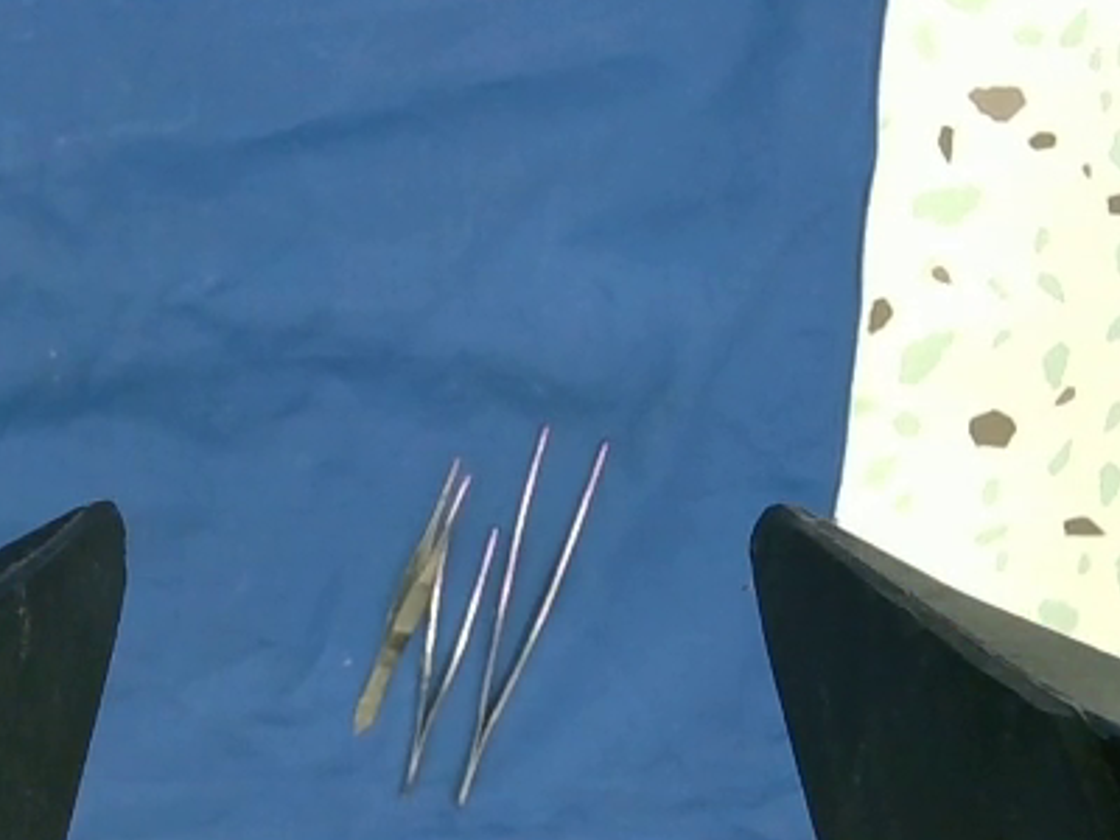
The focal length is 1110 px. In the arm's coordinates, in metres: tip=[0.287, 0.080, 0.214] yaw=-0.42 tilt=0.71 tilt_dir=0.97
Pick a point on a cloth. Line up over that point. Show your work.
Cloth: pixel (231, 49)
Going straight down, the gripper lands at: (346, 348)
Offset right in the image: about -0.032 m
Offset up in the image: about 0.086 m
Image right, in the arm's axes = (cos(yaw), sin(yaw)) = (cos(-0.42), sin(-0.42)) = (0.913, -0.408)
Image up, in the arm's axes = (-sin(yaw), cos(yaw)) = (0.408, 0.913)
Move = offset right * image right + offset up * image up = -0.032 * (0.913, -0.408) + 0.086 * (0.408, 0.913) = (0.006, 0.092) m
Goal = tip + move = (0.287, 0.080) + (0.006, 0.092) = (0.293, 0.172) m
Length of the move = sqrt(0.006^2 + 0.092^2) = 0.092 m
Lined up before moving (within 0.02 m)? 0.092 >= 0.02, so no
